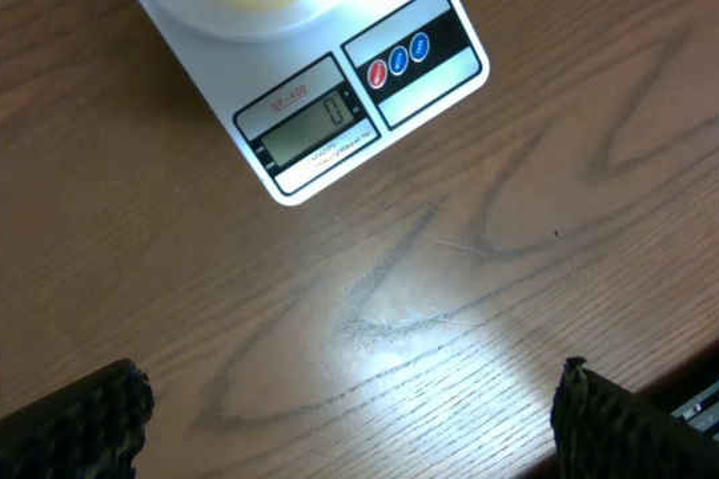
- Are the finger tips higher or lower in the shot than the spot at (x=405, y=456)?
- Higher
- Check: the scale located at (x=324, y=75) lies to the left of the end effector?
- Yes
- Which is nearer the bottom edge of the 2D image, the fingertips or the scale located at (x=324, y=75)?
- The fingertips
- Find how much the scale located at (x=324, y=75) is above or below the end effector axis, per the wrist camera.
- Up by 4.8 cm
